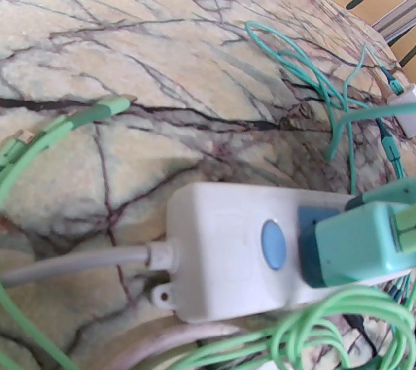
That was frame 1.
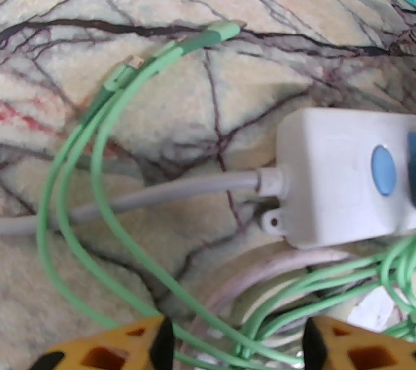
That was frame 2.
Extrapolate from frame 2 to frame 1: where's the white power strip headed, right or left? left
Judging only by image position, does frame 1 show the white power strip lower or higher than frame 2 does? lower
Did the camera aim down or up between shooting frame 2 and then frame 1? up
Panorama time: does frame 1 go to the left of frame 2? no
